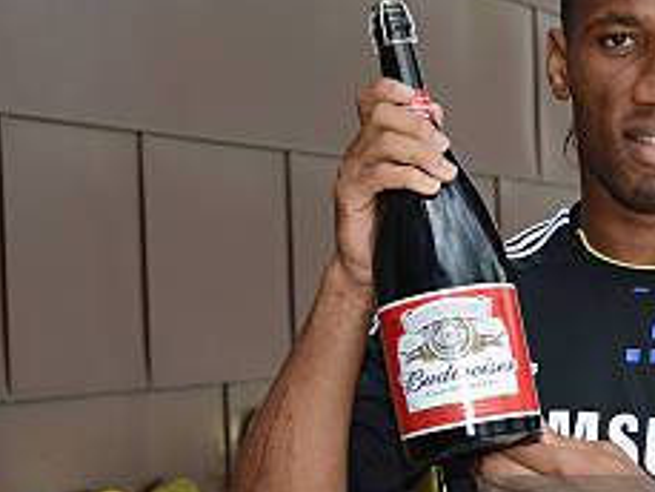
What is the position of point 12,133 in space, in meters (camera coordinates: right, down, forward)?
(-0.71, -0.25, 3.83)

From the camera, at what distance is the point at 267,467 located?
5.80ft

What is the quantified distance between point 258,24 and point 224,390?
1030 millimetres

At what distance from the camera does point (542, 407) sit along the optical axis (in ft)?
5.61

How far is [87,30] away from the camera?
13.4ft

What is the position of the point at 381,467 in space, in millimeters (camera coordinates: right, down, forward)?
(59, 239, 1817)

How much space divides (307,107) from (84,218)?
1.13 meters

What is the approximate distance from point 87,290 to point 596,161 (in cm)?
246

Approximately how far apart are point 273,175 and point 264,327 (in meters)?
0.43

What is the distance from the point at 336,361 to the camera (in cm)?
176

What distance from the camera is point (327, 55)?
5.10 metres

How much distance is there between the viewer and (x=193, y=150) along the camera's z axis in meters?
4.47

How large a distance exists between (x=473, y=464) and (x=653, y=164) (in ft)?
1.16

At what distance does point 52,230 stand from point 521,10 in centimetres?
287

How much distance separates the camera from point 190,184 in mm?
4443

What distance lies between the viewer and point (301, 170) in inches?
195

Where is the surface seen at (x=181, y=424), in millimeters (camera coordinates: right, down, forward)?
(-382, 467, 4402)

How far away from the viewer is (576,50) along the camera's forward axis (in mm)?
1763
